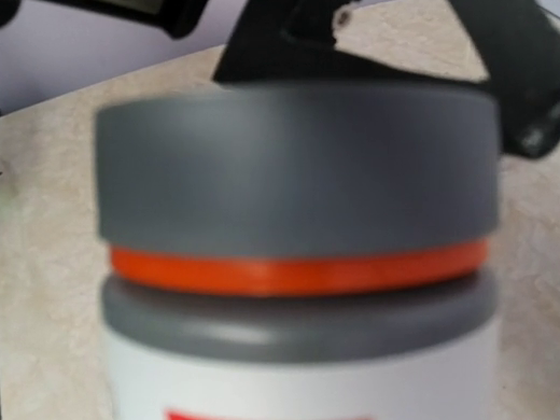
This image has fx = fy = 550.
How far is point <533, 106> from where the picture was taken?
[A] 134 mm
[B] 75 mm
[B]

what depth is point <297, 9> at
[A] 107 mm
[B] 64 mm
[A]

Given point <506, 318> and point <147, 79>, return the one farther from the camera.
[A] point <506, 318>
[B] point <147, 79>
[B]

From this vantage point, how far off is point <371, 199>?
[A] 32 mm
[B] 47 mm
[B]

how far is it point <297, 9> to point <506, 318>
[A] 213 mm
[B] 666 mm
[C] 312 mm
[D] 456 mm
[C]

Quick one: depth of point <74, 163>?
[A] 534 mm
[B] 360 mm
[C] 1178 mm
[D] 793 mm
[A]

Quick one: depth of point <487, 67>?
[A] 39 mm
[B] 79 mm
[C] 19 mm
[B]

